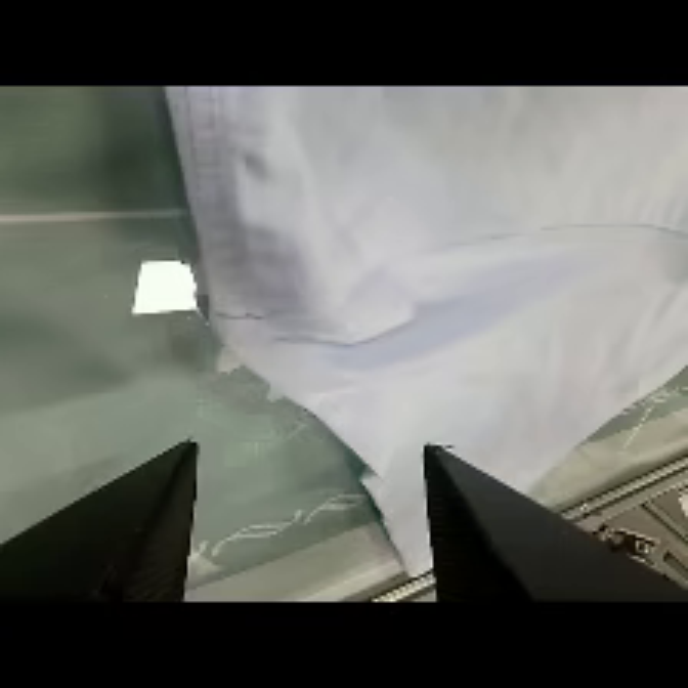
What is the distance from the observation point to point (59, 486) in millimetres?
218

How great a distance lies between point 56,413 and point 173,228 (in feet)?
0.201

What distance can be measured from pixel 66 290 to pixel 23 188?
29 mm

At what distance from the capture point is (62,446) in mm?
210

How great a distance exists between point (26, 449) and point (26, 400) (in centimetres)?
1.8

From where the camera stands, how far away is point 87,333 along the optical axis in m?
0.190

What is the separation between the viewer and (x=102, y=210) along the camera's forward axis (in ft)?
0.561

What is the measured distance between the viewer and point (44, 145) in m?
0.154

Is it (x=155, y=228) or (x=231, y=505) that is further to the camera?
(x=231, y=505)

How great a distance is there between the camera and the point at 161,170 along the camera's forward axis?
17.3cm

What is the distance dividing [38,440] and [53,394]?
16mm

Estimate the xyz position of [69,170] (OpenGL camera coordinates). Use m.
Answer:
(-0.055, 0.040, -0.161)

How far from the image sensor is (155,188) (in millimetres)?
175

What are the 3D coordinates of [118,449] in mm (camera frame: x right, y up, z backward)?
(-61, -28, -222)

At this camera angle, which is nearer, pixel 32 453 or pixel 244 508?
pixel 32 453

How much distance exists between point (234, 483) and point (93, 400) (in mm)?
76

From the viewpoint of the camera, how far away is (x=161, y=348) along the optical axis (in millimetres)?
207

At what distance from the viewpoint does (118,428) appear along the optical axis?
216 mm

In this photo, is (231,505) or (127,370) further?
(231,505)

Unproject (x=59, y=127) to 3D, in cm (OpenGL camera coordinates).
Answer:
(-5.4, 4.8, -15.4)

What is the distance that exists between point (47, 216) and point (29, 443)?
0.070 meters
